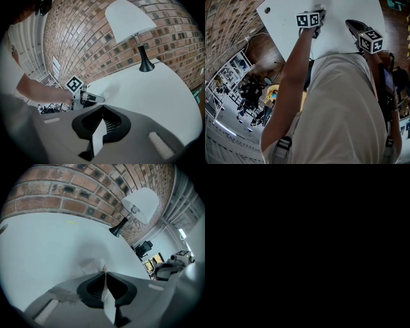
In this picture, how far from the camera is the point at (119, 234)?
Answer: Its depth is about 411 mm.
Tell which is farther away: the point at (106, 244) or the point at (80, 235).
Answer: The point at (106, 244) is the more distant one.
Give an estimate of the distance between the point at (127, 252) and the point at (119, 234).
Answer: Close to 205 mm.
I need to know if the point at (66, 255) is closer than 50 mm to the camera.
Answer: no
Is the point at (77, 209) less than 400 mm away from where the picture was taken?
Answer: yes
How far back from the lens is the point at (127, 252)?
Answer: Around 267 mm.
Estimate how far from the lens the point at (67, 216) is.
Answer: It's roughly 166 mm from the lens.
Straight-line distance, the point at (80, 235) to the point at (77, 209)?
Answer: Straight line: 169 mm.
